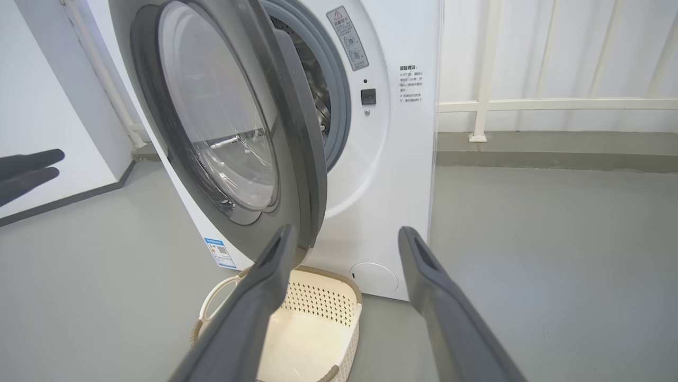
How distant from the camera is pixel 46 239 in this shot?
1.056 m

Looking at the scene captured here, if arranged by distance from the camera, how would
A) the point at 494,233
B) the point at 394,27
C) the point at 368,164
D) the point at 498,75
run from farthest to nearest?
the point at 498,75 > the point at 494,233 > the point at 368,164 > the point at 394,27

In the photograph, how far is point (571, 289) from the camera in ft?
1.759

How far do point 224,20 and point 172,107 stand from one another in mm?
367

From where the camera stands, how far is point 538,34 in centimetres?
91.0

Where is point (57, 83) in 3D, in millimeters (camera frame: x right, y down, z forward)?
(-1310, -507, 1138)

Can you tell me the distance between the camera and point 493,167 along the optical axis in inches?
42.22

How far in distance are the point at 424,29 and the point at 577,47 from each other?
1015 millimetres

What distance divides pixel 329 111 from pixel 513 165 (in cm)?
97.7

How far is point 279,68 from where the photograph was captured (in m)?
0.180

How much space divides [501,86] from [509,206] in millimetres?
528

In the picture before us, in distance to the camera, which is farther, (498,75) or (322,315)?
(498,75)

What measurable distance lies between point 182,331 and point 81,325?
0.307 metres

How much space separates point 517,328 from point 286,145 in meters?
0.557

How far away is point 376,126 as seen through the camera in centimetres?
39.8

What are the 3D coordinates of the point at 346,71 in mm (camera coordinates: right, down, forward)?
(12, -171, 370)

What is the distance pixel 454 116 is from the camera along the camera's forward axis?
1139 millimetres

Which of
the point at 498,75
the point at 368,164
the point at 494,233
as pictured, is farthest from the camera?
the point at 498,75

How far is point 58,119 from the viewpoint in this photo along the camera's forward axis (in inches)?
47.13

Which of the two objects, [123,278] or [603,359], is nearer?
[603,359]

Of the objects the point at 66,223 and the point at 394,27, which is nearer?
the point at 394,27

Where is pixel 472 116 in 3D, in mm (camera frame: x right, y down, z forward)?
(578, -324, 1115)

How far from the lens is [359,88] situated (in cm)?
37.8
